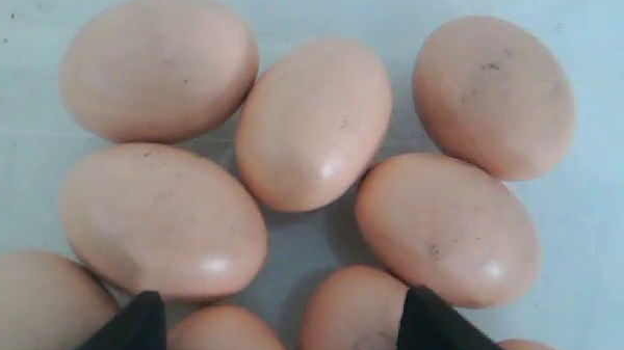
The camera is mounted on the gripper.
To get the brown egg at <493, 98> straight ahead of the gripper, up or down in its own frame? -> up
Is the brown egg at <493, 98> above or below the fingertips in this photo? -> above
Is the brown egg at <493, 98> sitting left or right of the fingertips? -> right
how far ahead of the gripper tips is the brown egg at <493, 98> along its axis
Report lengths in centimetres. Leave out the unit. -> 3.7
